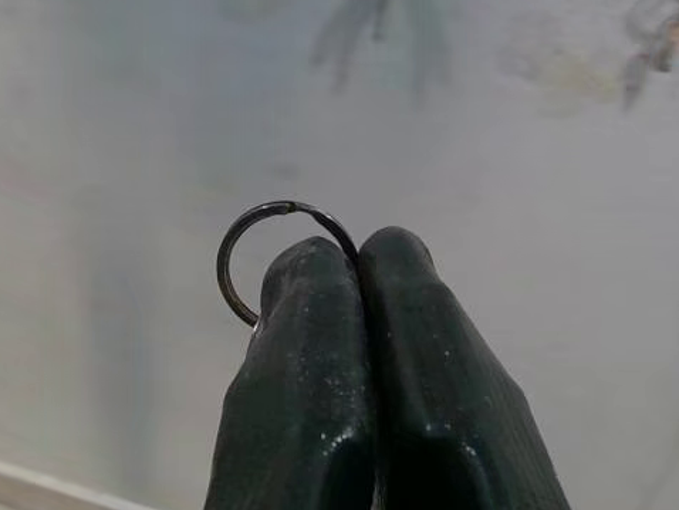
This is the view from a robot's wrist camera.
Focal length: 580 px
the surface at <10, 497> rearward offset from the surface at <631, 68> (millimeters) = 400
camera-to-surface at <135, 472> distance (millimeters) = 830
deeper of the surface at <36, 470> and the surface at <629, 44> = surface at <36, 470>
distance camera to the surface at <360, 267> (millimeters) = 91
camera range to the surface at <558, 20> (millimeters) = 487
